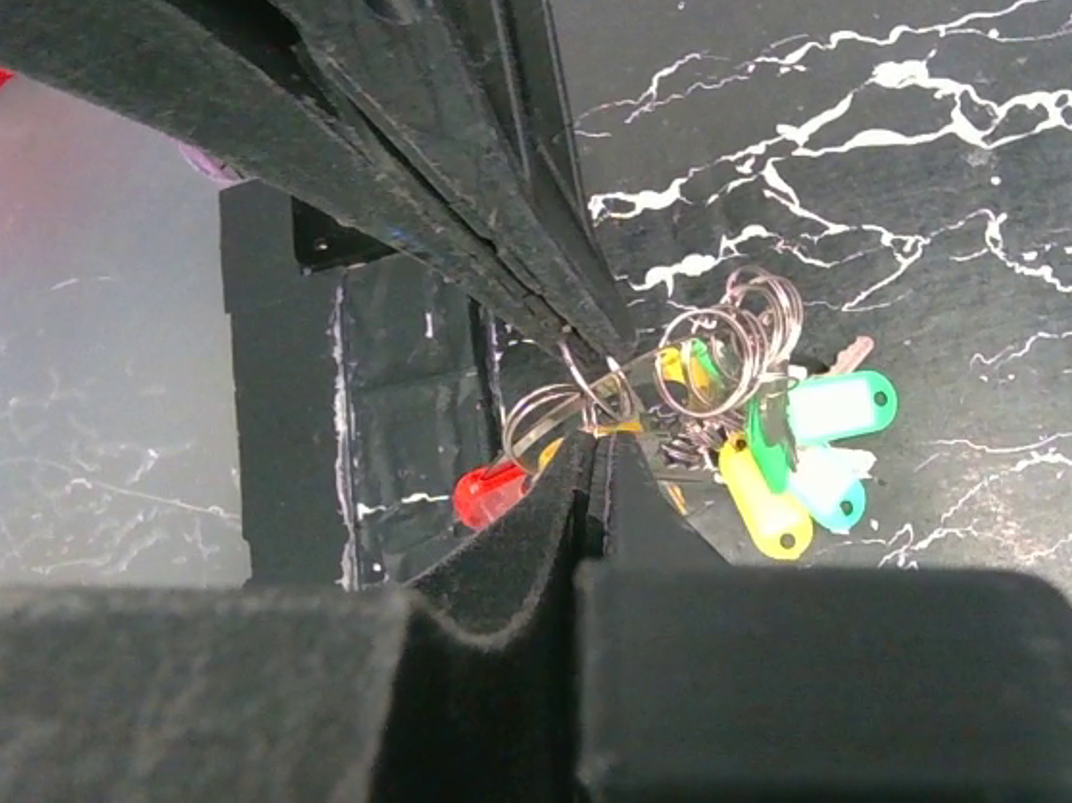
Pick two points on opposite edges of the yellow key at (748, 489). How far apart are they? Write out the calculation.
Physical size ≈ 4.6 cm
Edges: (720, 455), (801, 552)
Apparent size = √((801 - 720)² + (552 - 455)²) = 126 px
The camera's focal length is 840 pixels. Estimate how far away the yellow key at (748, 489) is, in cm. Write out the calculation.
Distance from the camera = focal length × physical size / apparent size = 840 × 4.6 / 126 = 30.7 cm
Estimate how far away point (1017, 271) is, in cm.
30.4
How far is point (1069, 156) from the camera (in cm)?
30.7
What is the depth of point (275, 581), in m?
0.35
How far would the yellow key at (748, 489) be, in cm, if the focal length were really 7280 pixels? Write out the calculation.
Distance from the camera = focal length × physical size / apparent size = 7280 × 4.6 / 126 = 265.8 cm
